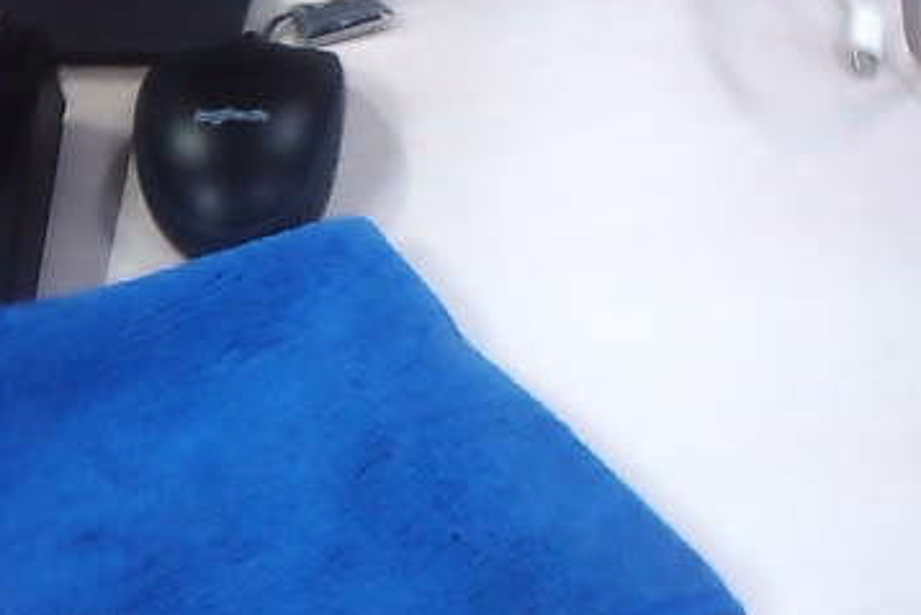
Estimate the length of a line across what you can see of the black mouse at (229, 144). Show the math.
Actual span ~ 6.0 cm
Edges: (136, 169), (343, 115)
Apparent span = sqrt((343 - 136)**2 + (169 - 115)**2) = 214 px
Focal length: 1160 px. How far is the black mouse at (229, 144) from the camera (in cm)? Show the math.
Distance = focal length * actual span / apparent span = 1160 * 6.0 / 214 = 32.5 cm
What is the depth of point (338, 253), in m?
0.30
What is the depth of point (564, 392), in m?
0.29
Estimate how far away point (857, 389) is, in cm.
28.7
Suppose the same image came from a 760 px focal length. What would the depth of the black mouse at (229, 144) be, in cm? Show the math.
Distance = focal length * actual span / apparent span = 760 * 6.0 / 214 = 21.3 cm
